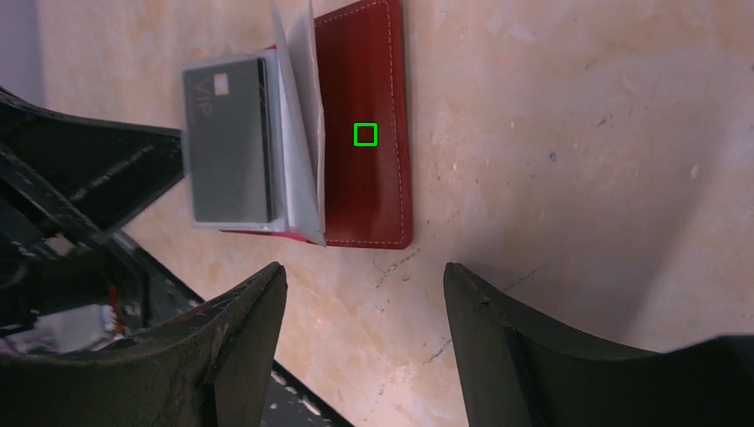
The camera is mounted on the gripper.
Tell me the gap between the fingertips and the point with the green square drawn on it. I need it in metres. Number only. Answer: 0.060
